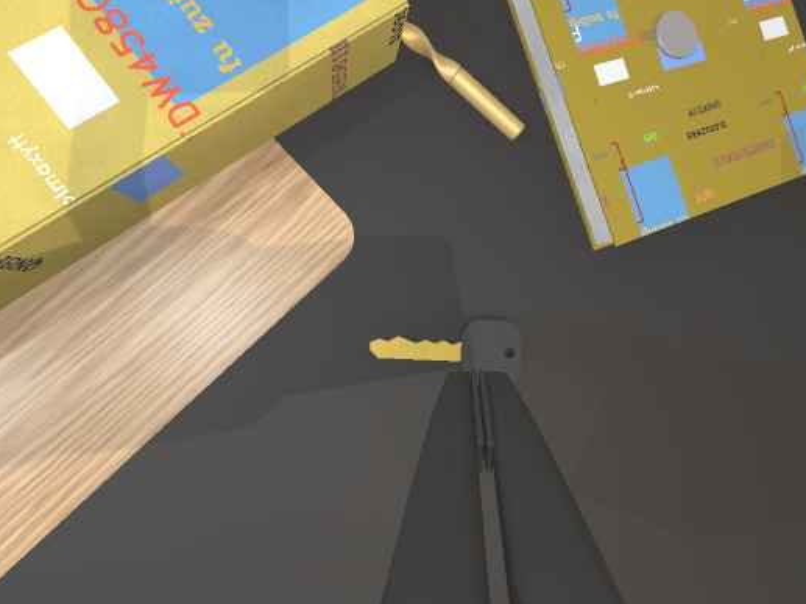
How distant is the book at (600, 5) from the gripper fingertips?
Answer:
150 mm
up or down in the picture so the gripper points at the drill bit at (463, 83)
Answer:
Up
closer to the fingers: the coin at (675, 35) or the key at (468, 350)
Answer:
The key
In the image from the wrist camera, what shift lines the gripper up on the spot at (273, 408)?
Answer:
67 mm to the left, then 22 mm down
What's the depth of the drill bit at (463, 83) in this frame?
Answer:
162 mm
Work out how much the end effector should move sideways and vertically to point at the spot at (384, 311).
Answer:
31 mm to the left, then 2 mm up
